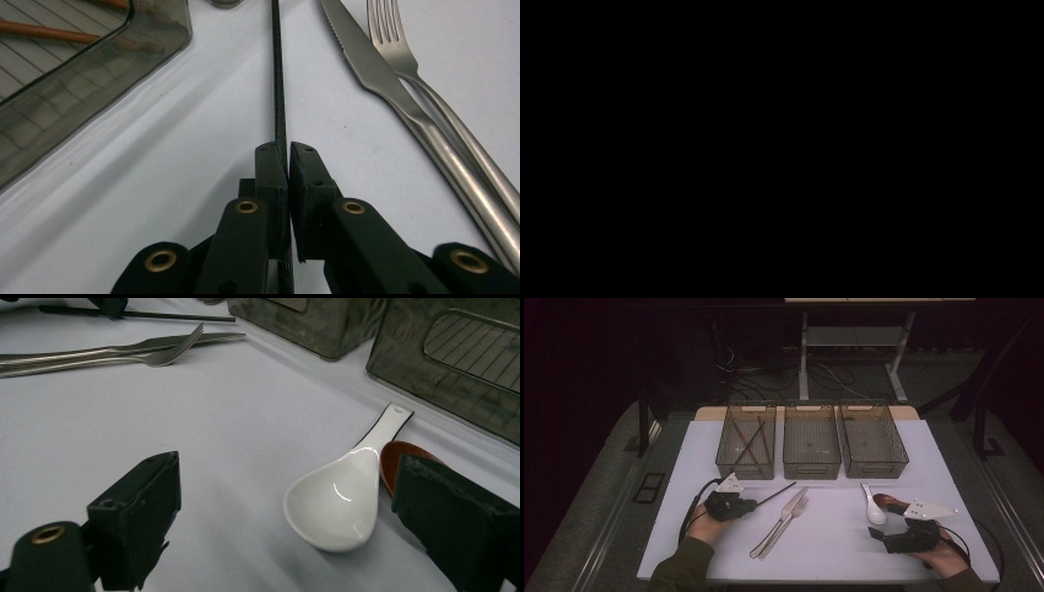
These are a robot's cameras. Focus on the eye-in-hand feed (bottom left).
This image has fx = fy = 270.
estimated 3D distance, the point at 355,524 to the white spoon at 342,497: 0.7 in
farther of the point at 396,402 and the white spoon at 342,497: The point at 396,402
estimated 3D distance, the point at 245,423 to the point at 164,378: 3.6 in
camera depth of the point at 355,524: 4.8 in
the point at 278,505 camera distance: 5.7 in
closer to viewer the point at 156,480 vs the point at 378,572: The point at 156,480
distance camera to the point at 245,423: 7.3 in
